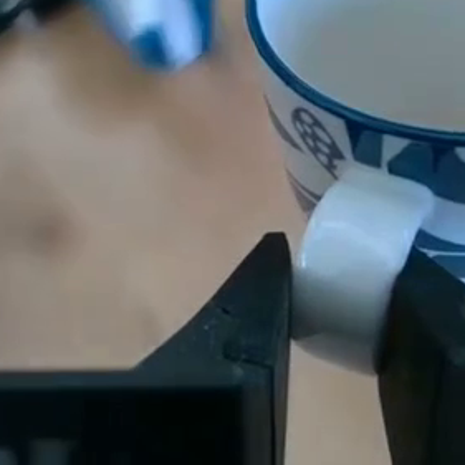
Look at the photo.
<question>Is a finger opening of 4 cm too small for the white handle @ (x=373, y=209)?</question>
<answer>no</answer>
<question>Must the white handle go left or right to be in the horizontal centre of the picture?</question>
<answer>left</answer>
